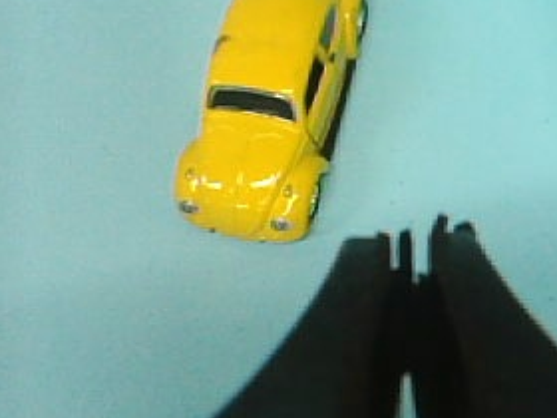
closest between pixel (185, 38) and pixel (325, 10): pixel (325, 10)
pixel (434, 14) depth: 35.0 cm
range to pixel (392, 202): 33.0 cm
pixel (16, 349) z distance from camera: 34.1 cm
depth at pixel (92, 186): 35.5 cm
